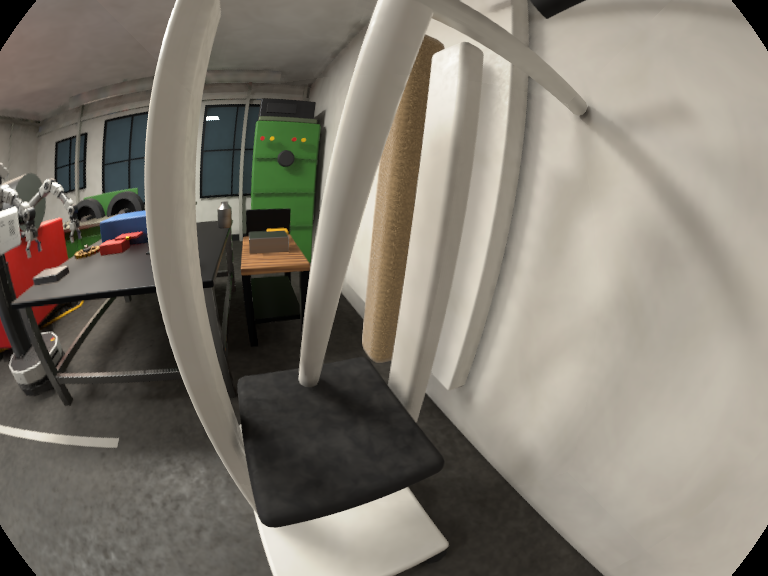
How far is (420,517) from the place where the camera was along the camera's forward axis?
800mm

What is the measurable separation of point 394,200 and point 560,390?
3.277 ft

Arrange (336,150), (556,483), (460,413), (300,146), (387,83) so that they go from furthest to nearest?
1. (300,146)
2. (460,413)
3. (556,483)
4. (336,150)
5. (387,83)

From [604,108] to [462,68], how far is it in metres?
0.606

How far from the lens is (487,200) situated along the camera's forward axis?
97.5 centimetres

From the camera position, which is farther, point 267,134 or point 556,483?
point 267,134

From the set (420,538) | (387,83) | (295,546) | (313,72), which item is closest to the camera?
(387,83)

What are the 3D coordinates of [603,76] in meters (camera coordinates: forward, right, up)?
(0.503, 0.749, 0.722)

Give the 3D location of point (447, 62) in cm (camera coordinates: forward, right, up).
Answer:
(44.4, 14.0, 49.7)

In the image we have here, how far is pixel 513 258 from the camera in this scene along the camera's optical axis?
1030 millimetres

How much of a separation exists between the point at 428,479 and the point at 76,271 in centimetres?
239.0

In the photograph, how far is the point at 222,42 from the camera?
1.921 metres

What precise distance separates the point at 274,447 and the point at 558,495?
3.890ft

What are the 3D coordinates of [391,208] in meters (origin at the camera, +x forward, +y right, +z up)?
(1.055, 0.030, 0.318)

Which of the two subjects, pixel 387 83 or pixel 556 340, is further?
pixel 556 340

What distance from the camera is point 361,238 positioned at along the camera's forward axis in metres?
2.084

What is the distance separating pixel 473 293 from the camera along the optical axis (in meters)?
1.100

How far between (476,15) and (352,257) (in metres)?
2.028

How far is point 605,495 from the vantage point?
1.892 feet

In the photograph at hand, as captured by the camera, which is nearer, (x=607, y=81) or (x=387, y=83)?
(x=387, y=83)

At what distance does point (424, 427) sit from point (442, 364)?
422 mm

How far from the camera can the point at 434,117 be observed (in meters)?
0.518

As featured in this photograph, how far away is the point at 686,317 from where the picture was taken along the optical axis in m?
0.425
